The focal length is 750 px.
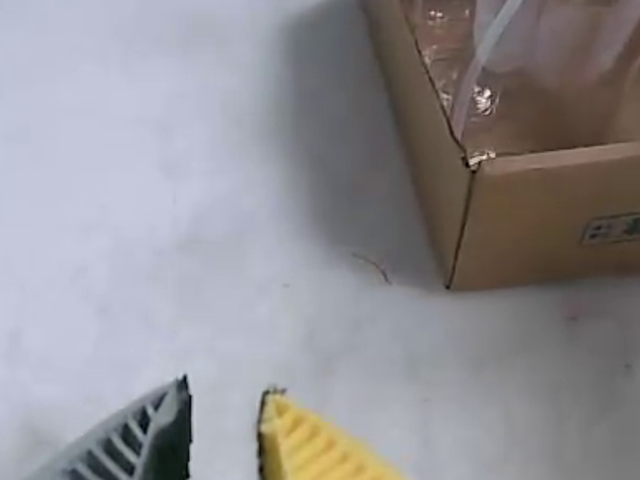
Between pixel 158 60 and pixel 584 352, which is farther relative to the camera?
pixel 158 60

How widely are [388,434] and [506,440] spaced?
27 millimetres

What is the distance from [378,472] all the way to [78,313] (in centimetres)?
12.2

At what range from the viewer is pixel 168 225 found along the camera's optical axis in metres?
0.223

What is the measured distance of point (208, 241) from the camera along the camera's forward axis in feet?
0.719

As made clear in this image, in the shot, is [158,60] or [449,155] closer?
[449,155]

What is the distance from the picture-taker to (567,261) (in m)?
0.204

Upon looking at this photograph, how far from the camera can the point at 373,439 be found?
0.183 m

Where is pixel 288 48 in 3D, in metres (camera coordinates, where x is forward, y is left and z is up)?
(0.271, 0.011, 0.069)

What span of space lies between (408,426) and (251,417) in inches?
1.51

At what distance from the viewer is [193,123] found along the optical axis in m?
0.249

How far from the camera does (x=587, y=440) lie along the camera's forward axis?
0.602 feet

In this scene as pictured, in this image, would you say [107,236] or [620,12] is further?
[107,236]

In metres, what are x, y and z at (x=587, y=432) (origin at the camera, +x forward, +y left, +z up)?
(0.185, -0.063, -0.046)

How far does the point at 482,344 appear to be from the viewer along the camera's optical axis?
0.199m

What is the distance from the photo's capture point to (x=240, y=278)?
212mm

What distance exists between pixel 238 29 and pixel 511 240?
0.459 feet

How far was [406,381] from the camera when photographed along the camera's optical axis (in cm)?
19.3

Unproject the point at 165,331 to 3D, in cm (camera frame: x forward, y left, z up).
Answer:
(20.1, 4.2, -2.5)

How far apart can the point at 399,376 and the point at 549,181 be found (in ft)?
0.196

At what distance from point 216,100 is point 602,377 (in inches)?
5.77
